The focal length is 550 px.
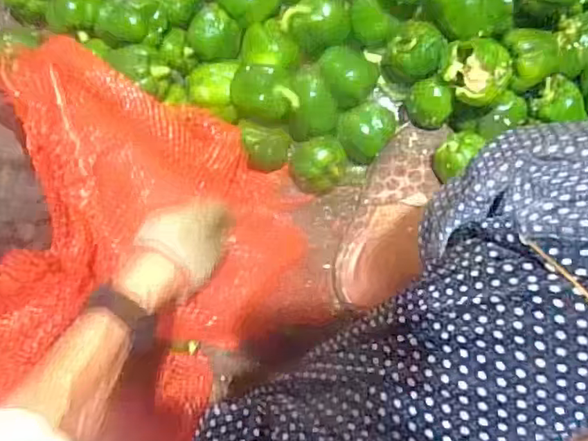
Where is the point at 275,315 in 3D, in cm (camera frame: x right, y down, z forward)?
(-1.9, 10.0, 61.5)

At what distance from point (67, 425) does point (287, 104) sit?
349 mm

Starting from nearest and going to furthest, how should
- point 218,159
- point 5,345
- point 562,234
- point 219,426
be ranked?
1. point 562,234
2. point 219,426
3. point 5,345
4. point 218,159

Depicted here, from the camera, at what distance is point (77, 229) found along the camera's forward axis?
58.5 cm

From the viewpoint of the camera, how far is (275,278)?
613 millimetres

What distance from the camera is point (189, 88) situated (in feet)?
2.08

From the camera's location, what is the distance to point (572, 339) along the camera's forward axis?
236 mm

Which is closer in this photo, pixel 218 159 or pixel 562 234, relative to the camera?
pixel 562 234

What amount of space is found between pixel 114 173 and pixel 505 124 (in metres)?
0.40

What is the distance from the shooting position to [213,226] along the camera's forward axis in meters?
0.51

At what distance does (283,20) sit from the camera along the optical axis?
0.60m

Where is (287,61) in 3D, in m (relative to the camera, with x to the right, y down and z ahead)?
(-0.006, -0.178, 0.598)

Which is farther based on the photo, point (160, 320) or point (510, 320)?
point (160, 320)

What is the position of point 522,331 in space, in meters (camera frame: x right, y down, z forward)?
(0.101, 0.048, 0.246)

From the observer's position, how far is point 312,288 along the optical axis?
61.6 cm

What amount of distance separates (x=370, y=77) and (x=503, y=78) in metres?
0.15

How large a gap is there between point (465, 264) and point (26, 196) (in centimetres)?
41.8

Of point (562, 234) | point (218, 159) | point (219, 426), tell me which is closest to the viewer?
point (562, 234)

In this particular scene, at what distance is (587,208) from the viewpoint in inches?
9.45

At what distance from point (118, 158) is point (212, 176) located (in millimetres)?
94

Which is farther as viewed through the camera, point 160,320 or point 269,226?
point 269,226

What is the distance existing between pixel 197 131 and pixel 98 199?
0.12 meters

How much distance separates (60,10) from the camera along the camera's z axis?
24.78 inches
